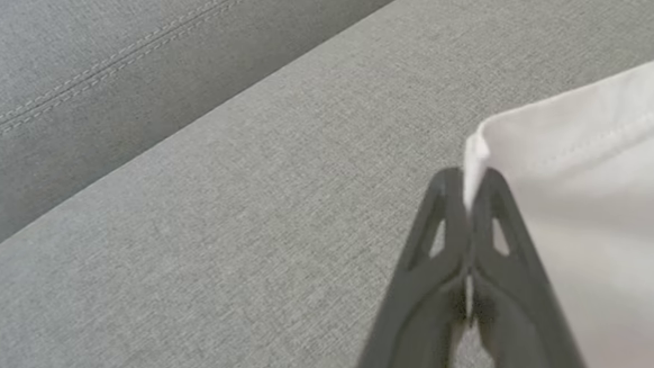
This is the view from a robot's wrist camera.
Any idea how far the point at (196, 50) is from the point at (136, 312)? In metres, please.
0.230 m.
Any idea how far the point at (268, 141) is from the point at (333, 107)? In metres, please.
0.036 m.
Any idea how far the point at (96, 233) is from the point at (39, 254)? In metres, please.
0.028 m.
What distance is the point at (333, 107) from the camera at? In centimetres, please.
28.4 cm.
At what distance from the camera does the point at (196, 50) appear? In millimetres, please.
422 mm.
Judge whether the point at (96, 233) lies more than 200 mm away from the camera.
Yes.
